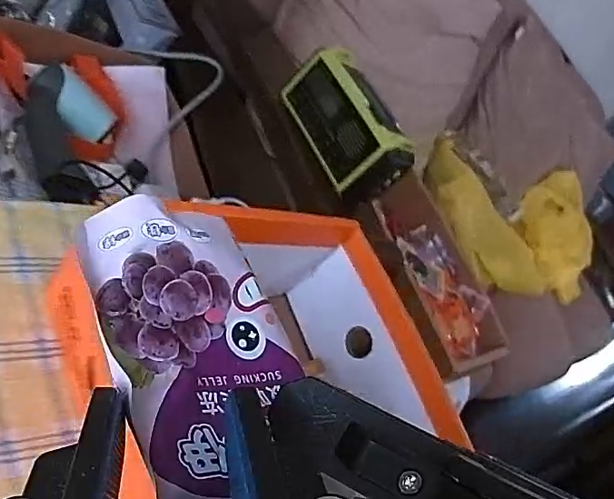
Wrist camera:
nearer to lens (the point at (600, 445) / the point at (233, 218)) = point at (233, 218)
depth separation the point at (251, 166) to the point at (564, 244) (cm) = 90.5
depth at the point at (30, 338) (cm) = 23.4
distance from camera to the point at (23, 32) (cm) = 56.4
